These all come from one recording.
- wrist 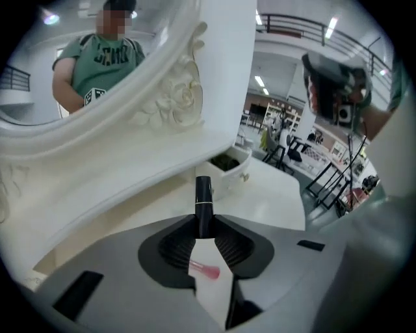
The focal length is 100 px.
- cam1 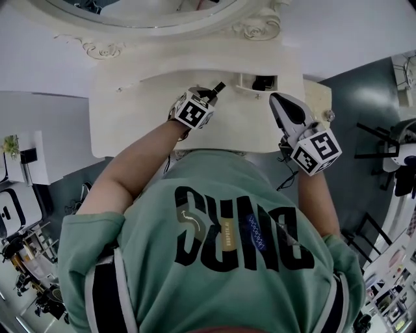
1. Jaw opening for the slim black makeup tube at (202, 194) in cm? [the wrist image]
2.0 cm
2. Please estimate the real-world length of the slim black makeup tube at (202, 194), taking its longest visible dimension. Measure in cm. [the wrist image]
7.3 cm
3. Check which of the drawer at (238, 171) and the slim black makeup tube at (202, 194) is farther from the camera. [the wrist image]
the drawer
